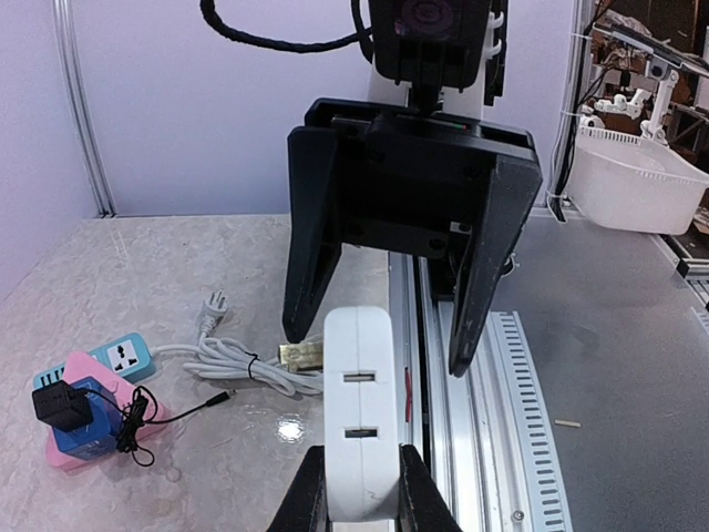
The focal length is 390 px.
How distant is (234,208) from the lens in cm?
82.8

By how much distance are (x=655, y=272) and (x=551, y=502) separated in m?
0.499

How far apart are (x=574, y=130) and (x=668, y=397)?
0.508m

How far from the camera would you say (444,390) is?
408mm

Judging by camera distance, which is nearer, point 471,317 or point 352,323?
point 352,323

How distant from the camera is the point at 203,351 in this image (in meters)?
0.429

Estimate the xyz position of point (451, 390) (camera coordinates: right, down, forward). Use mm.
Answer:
(104, 135, 404)

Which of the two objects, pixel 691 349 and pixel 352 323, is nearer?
pixel 352 323

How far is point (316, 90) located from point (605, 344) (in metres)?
0.630

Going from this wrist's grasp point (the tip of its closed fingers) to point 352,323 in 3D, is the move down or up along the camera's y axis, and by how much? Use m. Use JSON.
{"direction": "up", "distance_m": 0.038}

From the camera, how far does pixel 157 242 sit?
0.669 m

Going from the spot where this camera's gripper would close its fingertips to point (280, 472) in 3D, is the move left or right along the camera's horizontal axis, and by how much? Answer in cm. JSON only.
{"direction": "left", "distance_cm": 7.2}

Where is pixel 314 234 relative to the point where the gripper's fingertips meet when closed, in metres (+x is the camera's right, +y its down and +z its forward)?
(-0.016, -0.062, 0.042)

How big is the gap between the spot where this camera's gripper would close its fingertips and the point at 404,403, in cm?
31.9

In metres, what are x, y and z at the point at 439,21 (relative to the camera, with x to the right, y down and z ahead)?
(0.024, -0.070, 0.095)

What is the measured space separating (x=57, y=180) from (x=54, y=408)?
66.4cm

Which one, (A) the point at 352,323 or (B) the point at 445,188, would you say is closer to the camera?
(A) the point at 352,323

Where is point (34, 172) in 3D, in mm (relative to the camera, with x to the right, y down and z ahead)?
(-648, -190, 588)

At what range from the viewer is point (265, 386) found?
41.4 centimetres

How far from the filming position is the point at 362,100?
0.670 meters

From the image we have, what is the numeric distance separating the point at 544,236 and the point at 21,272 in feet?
3.296

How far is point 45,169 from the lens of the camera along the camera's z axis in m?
0.620

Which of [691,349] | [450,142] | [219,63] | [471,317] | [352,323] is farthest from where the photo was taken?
[219,63]

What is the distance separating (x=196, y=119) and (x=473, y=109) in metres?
0.710

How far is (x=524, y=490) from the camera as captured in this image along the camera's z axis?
30.1 centimetres

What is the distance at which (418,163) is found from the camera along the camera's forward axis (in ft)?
0.504

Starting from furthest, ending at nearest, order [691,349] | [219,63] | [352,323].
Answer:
[219,63] > [691,349] > [352,323]
